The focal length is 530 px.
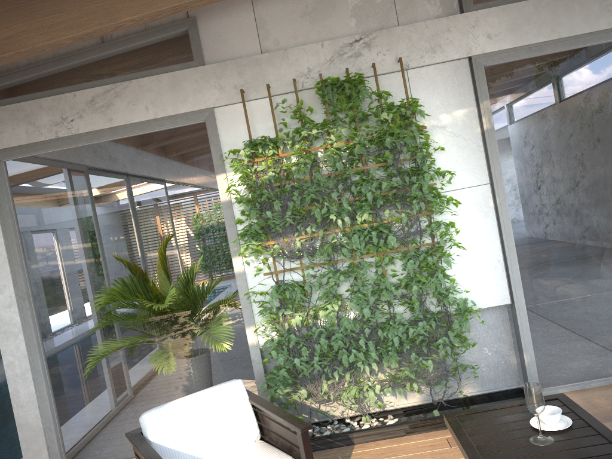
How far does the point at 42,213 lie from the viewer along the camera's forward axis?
4.20 meters

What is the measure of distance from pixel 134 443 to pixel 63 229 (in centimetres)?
196

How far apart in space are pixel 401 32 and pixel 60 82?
8.78 feet

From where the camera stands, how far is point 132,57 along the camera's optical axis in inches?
163

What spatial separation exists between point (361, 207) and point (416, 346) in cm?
114

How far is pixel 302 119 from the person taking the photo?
3921 millimetres

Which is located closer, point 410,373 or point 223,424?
point 223,424

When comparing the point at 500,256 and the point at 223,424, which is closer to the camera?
the point at 223,424

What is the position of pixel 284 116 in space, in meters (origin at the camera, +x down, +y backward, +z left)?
(-0.87, -4.08, 0.17)

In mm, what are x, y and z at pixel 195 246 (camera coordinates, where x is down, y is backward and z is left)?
(134, -4170, 872)

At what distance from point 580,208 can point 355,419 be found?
236 cm

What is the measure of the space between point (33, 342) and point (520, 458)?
3.61 meters

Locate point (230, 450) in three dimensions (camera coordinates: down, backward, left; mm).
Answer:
(1325, -3170, 449)

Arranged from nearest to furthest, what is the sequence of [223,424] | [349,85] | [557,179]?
[223,424], [349,85], [557,179]

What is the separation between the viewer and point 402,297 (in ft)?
13.4

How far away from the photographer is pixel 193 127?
4.13m

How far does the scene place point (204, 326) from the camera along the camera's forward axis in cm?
419

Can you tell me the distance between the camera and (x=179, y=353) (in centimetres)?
421

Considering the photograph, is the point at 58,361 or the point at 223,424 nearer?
the point at 223,424

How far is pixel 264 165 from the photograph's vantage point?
3.89 m

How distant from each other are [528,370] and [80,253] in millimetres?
3612

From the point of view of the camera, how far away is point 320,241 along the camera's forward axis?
3.92 meters

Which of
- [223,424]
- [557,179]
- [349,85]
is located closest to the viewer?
[223,424]
